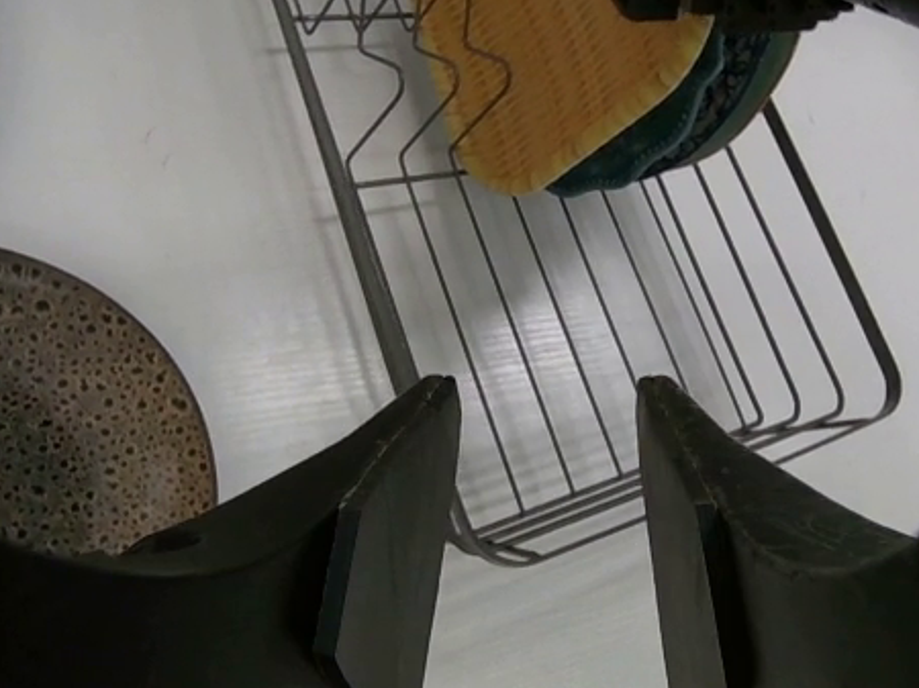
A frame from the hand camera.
* **forward reach from fingertips to the brown plate at (x=39, y=390):** 104 mm
* **fingertips → the dish rack at (x=340, y=207):** 313 mm
* **side offset from the gripper to the brown plate at (x=39, y=390):** Left by 224 mm
